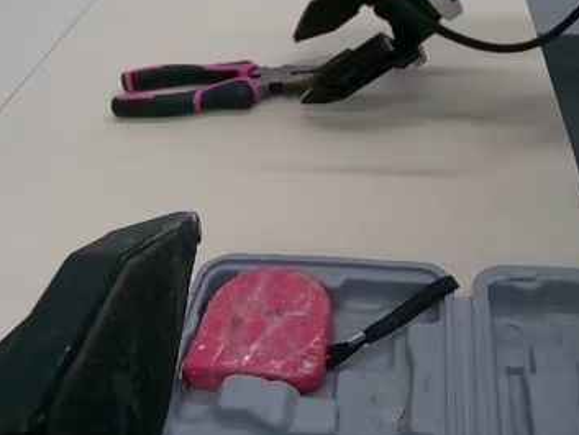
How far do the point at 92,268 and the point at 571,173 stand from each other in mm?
330

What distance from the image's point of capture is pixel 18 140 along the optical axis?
447 mm

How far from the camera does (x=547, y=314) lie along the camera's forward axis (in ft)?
0.916

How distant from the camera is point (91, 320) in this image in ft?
0.225

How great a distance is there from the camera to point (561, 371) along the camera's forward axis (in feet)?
0.833

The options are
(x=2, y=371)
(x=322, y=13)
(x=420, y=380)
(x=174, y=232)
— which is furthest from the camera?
(x=322, y=13)

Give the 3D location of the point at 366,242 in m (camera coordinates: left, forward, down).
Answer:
(-0.041, 0.335, 0.013)

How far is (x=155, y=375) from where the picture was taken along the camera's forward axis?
0.085 m

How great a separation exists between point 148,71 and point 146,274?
1.322 ft

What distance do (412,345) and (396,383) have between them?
0.017 metres

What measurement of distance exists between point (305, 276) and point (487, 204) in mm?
113

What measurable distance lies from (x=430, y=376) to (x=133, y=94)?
0.286m

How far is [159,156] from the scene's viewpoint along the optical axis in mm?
411

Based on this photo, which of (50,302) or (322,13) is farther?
(322,13)

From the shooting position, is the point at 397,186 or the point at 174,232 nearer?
the point at 174,232

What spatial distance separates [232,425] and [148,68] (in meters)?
0.283

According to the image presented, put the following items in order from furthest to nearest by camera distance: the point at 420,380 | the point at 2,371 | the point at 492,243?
1. the point at 492,243
2. the point at 420,380
3. the point at 2,371

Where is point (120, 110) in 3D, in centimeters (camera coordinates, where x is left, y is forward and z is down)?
(11.0, 44.0, -7.1)

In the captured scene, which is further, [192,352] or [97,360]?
[192,352]

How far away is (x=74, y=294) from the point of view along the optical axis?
0.072m

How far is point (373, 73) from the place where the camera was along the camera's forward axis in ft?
1.307

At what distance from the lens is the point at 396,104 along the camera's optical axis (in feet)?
1.378

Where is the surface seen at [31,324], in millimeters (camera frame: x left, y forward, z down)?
(26, 69, 11)
